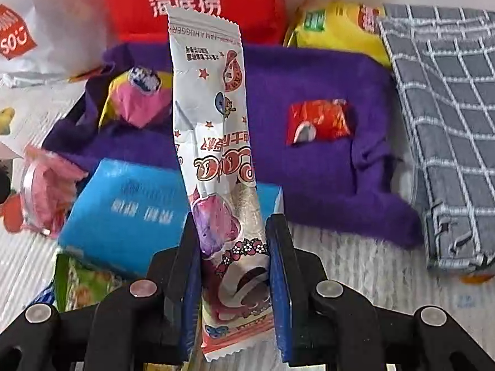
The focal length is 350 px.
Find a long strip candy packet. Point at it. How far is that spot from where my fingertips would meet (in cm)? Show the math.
Where the fingertips would meet: at (238, 231), depth ~ 12.9 cm
Long strip candy packet: at (212, 137), depth ~ 9.7 cm
Forward = object depth - fingertip depth = 9.7 - 12.9 = -3.2 cm
Right of the fingertips ~ -0.8 cm
Down from the fingertips ~ -3.6 cm
Distance = sqrt(forward**2 + right**2 + down**2) = sqrt((-3.2)**2 + (-0.8)**2 + (-3.6)**2) = 4.9 cm
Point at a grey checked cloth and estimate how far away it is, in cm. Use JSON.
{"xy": [456, 62], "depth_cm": 34.3}
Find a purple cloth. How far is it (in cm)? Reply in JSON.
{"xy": [357, 203], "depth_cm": 24.3}
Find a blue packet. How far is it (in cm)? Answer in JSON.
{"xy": [131, 210], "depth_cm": 23.2}
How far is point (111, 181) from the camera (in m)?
0.253
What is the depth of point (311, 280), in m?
0.080
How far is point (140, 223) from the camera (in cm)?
22.5
